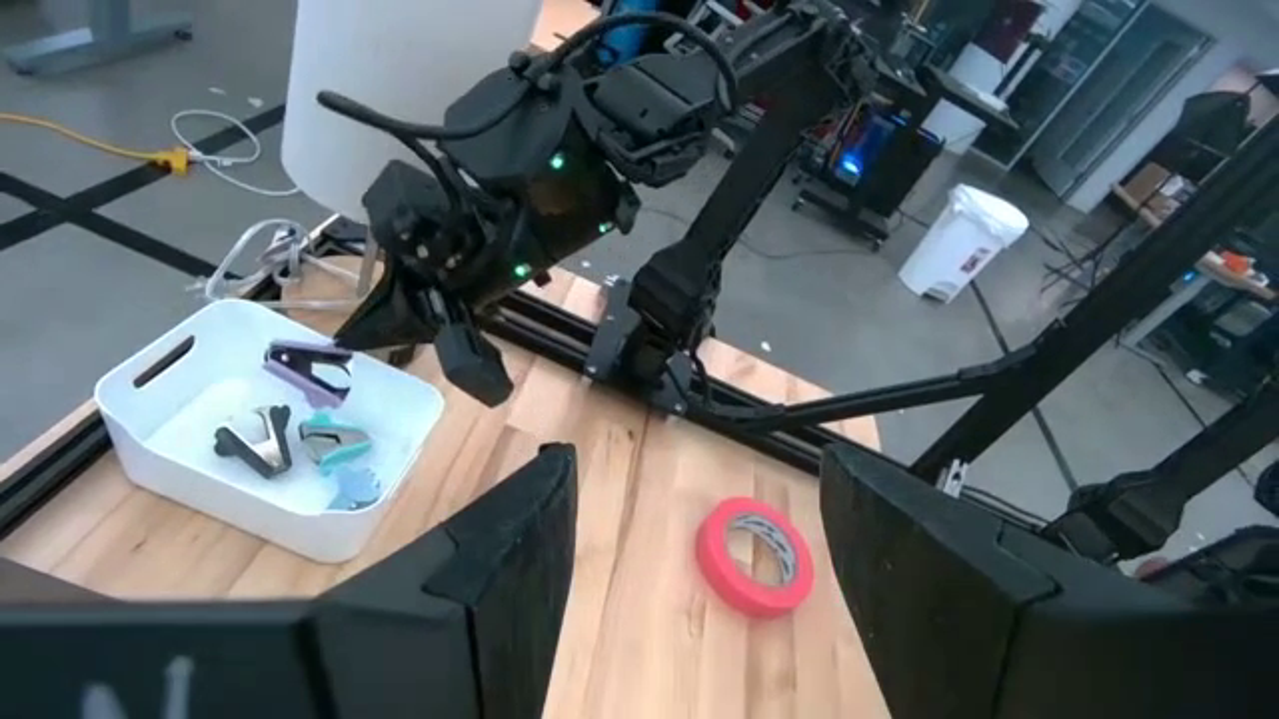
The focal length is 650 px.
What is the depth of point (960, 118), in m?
3.854
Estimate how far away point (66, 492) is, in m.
0.433
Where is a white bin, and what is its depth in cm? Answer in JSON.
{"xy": [980, 226], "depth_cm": 347.0}
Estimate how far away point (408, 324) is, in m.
0.419
